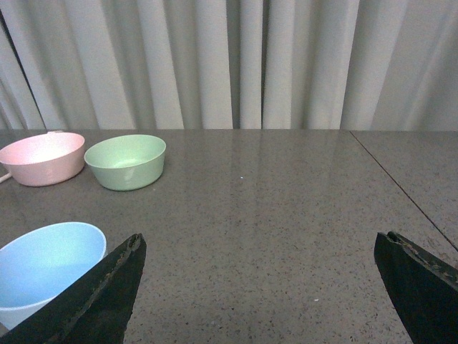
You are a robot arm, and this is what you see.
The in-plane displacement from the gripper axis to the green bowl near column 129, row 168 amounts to 5.7 inches left and 4.5 inches down.
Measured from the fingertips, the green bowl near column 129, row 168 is 12.6 inches away.
